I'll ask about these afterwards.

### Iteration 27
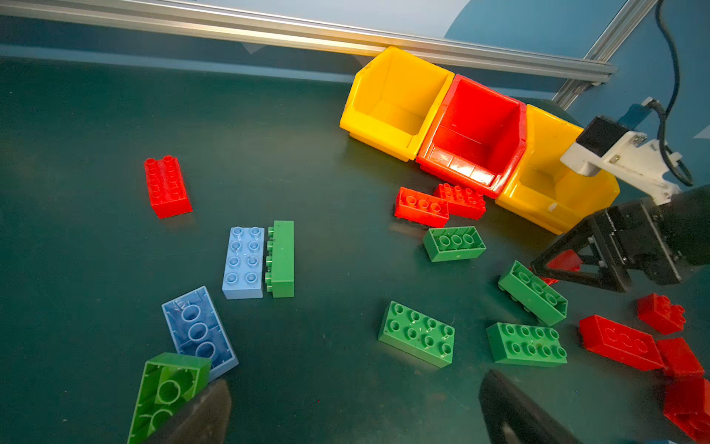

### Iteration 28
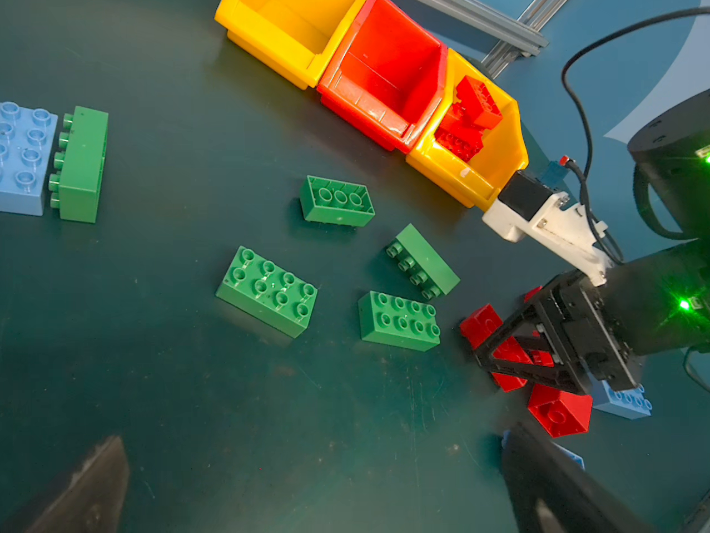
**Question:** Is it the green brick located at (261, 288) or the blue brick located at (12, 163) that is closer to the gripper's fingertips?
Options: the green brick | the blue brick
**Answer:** the green brick

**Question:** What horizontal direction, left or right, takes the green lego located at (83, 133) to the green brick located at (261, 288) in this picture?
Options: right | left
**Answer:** right

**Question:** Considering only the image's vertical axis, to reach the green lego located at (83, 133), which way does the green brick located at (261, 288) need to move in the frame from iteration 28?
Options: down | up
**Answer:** up

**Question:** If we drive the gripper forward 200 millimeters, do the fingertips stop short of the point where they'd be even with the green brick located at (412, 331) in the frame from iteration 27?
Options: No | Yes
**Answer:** No

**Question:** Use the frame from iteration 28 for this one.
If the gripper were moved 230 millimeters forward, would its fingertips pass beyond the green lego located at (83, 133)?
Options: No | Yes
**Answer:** Yes

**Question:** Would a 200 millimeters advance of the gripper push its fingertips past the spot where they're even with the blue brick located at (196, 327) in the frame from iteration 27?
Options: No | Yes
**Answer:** Yes

